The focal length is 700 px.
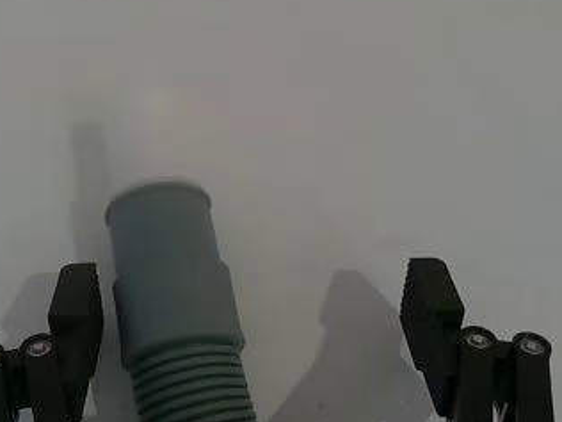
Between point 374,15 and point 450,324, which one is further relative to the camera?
point 374,15

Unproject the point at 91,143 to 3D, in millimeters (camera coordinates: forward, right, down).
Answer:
(185, -51, -18)

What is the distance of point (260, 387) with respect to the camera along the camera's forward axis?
0.160m

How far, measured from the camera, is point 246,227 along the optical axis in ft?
0.580

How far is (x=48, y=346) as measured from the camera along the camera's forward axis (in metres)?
0.137

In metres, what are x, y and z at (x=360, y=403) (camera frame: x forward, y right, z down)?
(0.162, 0.018, 0.044)

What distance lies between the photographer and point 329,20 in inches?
8.11

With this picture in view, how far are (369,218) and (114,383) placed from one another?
7.5cm

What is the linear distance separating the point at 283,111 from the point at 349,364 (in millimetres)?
70

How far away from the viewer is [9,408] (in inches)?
4.97

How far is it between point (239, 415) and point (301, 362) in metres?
0.031

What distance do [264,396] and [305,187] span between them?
0.178 feet

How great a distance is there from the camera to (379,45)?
0.668ft

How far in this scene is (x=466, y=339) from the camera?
0.143 m

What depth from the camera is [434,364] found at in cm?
14.5

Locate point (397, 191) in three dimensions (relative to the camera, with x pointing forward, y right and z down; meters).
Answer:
(0.184, 0.030, -0.005)

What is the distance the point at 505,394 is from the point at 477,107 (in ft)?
0.288

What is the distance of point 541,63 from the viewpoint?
20.6 cm

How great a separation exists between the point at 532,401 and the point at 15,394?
97mm
